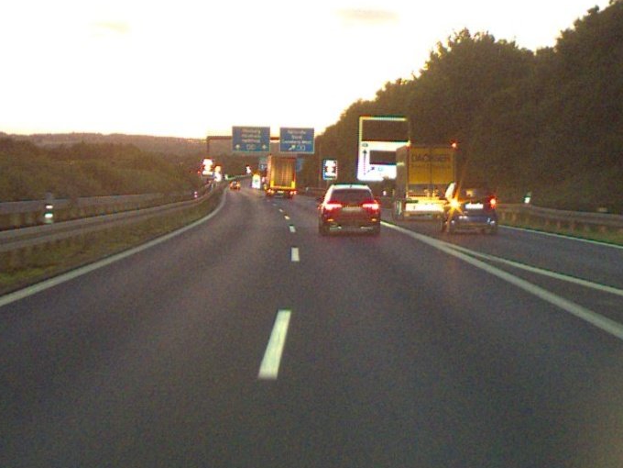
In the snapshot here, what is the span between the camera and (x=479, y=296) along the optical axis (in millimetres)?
20372

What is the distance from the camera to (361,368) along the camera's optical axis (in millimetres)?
12431

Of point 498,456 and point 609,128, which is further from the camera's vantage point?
point 609,128

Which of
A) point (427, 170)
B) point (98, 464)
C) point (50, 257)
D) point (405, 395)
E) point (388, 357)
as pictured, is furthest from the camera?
point (427, 170)

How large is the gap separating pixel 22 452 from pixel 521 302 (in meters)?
11.6

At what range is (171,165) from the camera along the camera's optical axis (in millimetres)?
66390

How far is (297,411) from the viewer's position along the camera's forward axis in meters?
10.2

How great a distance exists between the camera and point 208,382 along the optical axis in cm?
1150

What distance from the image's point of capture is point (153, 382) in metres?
11.6

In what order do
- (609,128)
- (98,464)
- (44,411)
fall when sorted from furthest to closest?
(609,128), (44,411), (98,464)

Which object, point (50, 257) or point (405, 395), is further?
point (50, 257)

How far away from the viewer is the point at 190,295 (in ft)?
66.2

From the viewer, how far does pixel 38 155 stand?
116ft

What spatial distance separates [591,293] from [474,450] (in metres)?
12.6

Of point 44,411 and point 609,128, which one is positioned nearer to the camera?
point 44,411

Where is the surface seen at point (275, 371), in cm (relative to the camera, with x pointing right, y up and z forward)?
(-30, -107, 1227)

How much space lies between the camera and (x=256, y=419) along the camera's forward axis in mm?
9810

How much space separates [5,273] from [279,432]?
16.9 metres

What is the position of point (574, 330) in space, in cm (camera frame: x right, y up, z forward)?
(281, -98, 1577)

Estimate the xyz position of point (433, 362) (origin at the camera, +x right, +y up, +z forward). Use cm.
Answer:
(106, -105, 1281)

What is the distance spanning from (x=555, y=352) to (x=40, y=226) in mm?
17380

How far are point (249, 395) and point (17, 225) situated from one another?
16.5 metres

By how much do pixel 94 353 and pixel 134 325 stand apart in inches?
106
